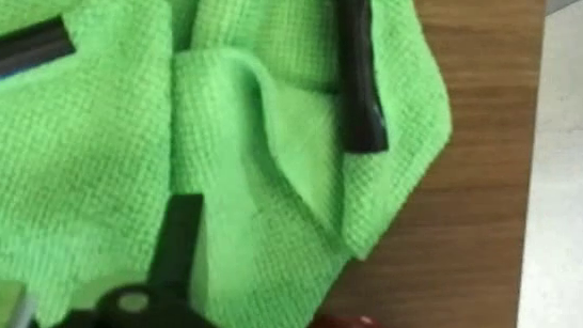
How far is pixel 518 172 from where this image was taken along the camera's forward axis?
0.24 meters

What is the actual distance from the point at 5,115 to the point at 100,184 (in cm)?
2.9

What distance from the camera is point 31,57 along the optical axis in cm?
18.9

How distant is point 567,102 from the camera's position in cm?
105.2

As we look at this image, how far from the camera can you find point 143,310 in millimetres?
113

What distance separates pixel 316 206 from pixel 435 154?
0.04 m

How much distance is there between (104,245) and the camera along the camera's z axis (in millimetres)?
204

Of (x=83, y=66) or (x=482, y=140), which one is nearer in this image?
(x=83, y=66)

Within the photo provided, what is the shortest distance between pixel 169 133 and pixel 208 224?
27 mm

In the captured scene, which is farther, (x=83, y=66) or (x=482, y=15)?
(x=482, y=15)

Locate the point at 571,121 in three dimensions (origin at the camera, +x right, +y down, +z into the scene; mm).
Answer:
(380, -58, 1061)

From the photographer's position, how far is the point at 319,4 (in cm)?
20.7

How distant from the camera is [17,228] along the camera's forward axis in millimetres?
200

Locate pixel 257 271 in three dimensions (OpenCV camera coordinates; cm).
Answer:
(-0.9, 3.0, 22.0)

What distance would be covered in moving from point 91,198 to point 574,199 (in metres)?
1.00

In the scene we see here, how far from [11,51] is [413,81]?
0.341 ft

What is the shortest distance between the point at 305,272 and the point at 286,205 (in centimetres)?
2.1

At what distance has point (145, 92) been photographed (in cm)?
19.7

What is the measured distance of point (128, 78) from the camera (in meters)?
0.20

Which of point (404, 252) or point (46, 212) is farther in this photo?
point (404, 252)

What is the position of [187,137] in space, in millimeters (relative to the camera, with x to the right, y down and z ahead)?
(-27, -7, 202)
